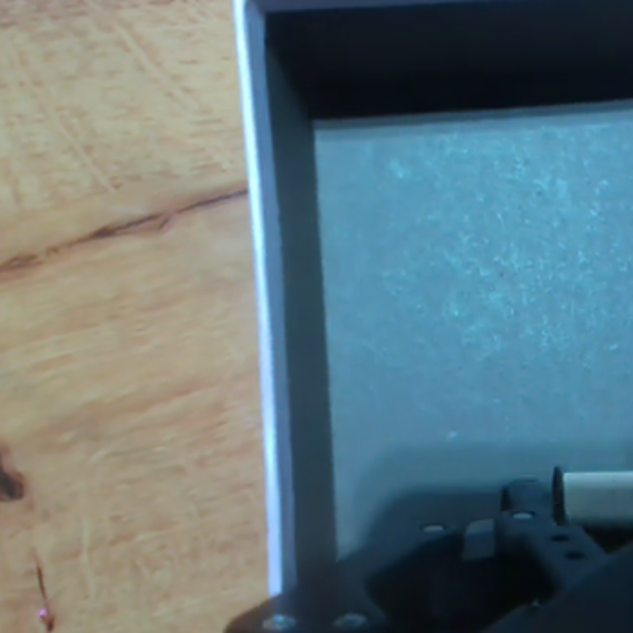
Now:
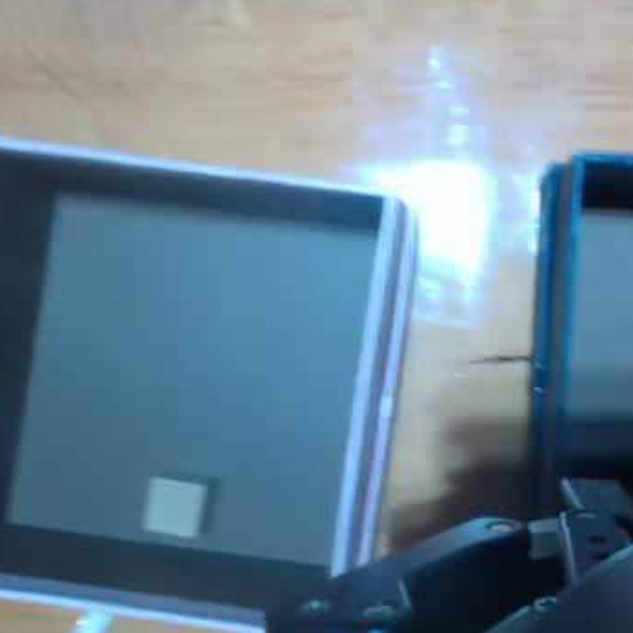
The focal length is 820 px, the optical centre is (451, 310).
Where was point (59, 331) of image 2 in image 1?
[350, 307]
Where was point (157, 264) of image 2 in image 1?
[465, 190]
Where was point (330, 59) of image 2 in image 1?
out of view
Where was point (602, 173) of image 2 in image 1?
out of view
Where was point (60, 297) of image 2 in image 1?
[343, 259]
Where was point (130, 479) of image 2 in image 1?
[491, 492]
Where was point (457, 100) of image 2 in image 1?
out of view
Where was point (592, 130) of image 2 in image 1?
out of view
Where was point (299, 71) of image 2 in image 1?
out of view
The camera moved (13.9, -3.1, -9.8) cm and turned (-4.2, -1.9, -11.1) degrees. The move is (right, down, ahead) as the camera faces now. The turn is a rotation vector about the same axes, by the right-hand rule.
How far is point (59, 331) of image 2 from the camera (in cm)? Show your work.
In image 1: (350, 307)
Lens distortion: small
With the camera's turn undone = (350, 307) rotated by (4.2, 1.9, 11.1) degrees = (385, 230)
Disparity in x = 385 - 59 = 326 px
Pixels from centre = 385 - 451 = -66 px
Depth = (focal length · move right - pixels from centre · move ahead) / disparity = (820 · 13.9 - (-66) · (-9.8)) / 326 = (11398 - 646.8) / 326 = 10751.2 / 326 = 33.0 cm
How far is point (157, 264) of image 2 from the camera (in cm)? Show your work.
In image 1: (465, 190)
Lens distortion: small
With the camera's turn undone = (465, 190) rotated by (4.2, 1.9, 11.1) degrees = (521, 136)
Disparity in x = 521 - 157 = 364 px
Pixels from centre = 521 - 451 = 70 px
Depth = (focal length · move right - pixels from centre · move ahead) / disparity = (820 · 13.9 - 70 · (-9.8)) / 364 = (11398 - (-686)) / 364 = 12084 / 364 = 33.2 cm
